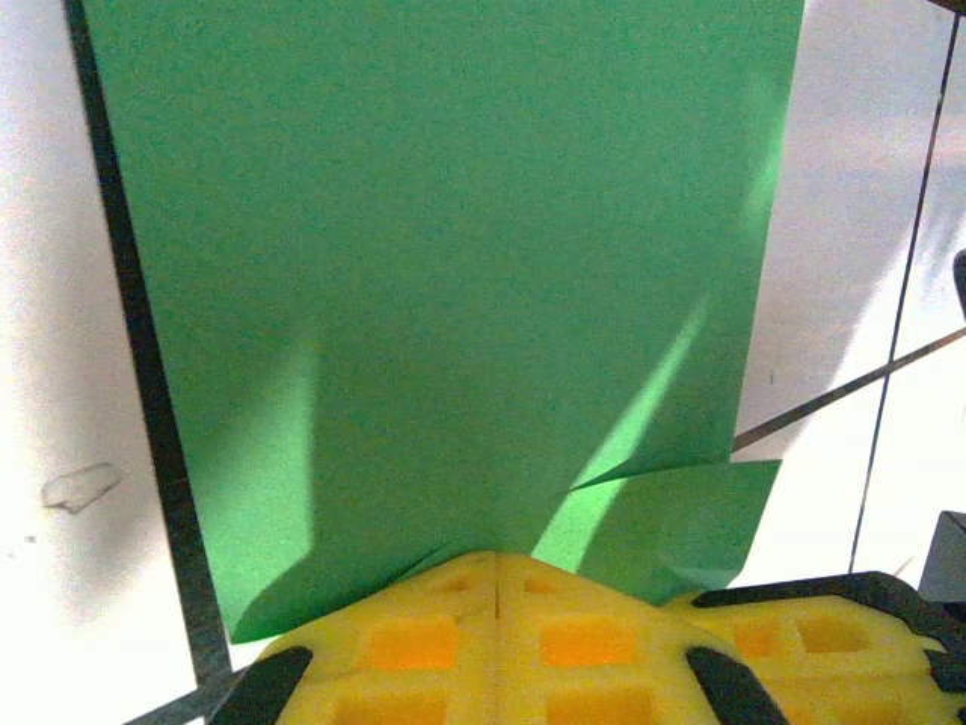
Prompt: Along the gripper's forward direction, how far do the fingertips have left to the green sheet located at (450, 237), in meters?
Response: 0.006 m

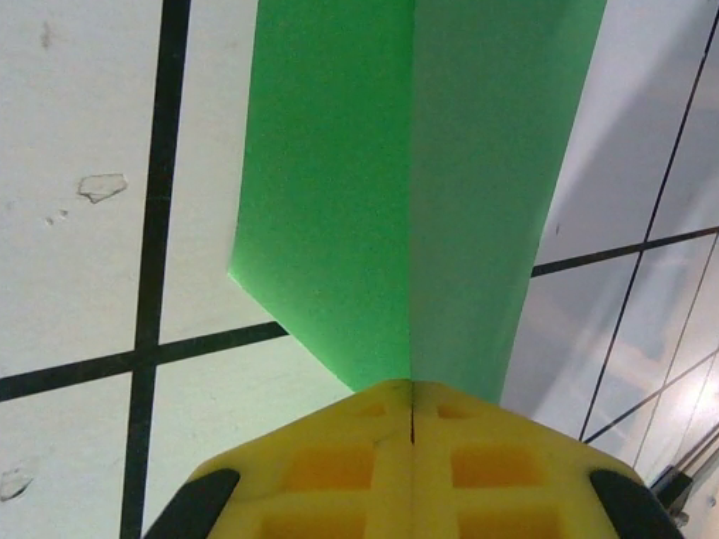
Prompt: Along the gripper's forward direction, how far do the fingertips have left to the green paper located at (430, 14), in meters?
Response: 0.041 m

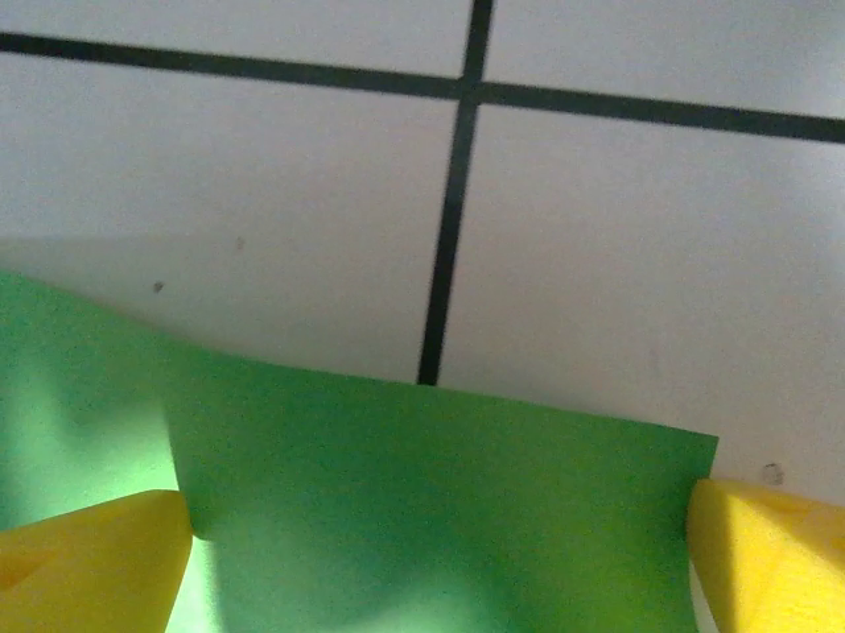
Prompt: Along the gripper's forward direction, how far do the fingertips have left to the green sheet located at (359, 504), in meters?
Response: 0.005 m

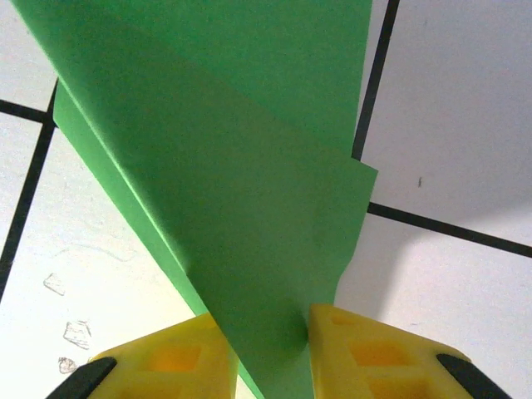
Prompt: Along the gripper's forward direction, how far do the fingertips have left to the green sheet located at (219, 154), in meters?
Response: 0.007 m

